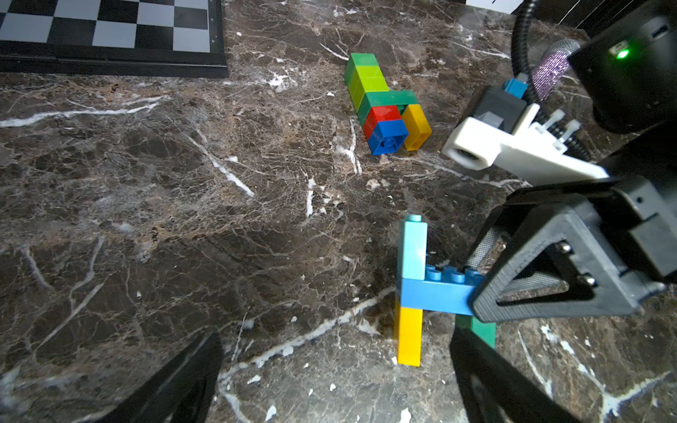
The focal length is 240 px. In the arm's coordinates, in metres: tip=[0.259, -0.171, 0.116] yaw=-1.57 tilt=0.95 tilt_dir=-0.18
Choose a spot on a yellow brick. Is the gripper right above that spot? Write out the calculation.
Yellow brick: at (408, 336)
Spot straight below the gripper: (301, 334)
Offset right in the image ≈ 0.072 m
Offset up in the image ≈ -0.001 m
Image right, in the arm's axes = (cos(yaw), sin(yaw)) = (cos(-1.57), sin(-1.57)) = (0.001, -1.000)
Image up, in the arm's axes = (-sin(yaw), cos(yaw)) = (1.000, 0.001)
Move = offset right · image right + offset up · image up = 0.072 · (0.001, -1.000) + (-0.001) · (1.000, 0.001) = (-0.001, -0.072) m
Goal = tip + move = (0.259, -0.171) + (-0.001, -0.072) = (0.258, -0.243) m
Length of the move = √((-0.001)² + (-0.072)²) = 0.072 m
Lined up (within 0.02 m)? 0.072 ≥ 0.02, so no
